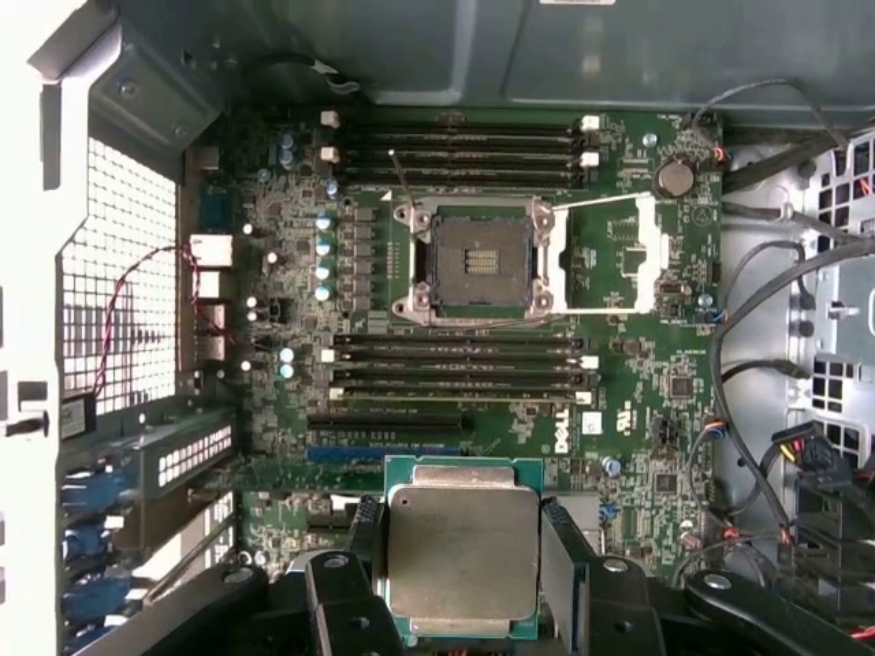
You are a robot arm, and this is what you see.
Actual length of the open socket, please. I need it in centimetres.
14.0 cm
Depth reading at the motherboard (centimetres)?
32.5 cm
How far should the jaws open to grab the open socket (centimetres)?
7.2 cm
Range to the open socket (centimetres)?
32.1 cm
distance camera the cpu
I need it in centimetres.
15.3 cm
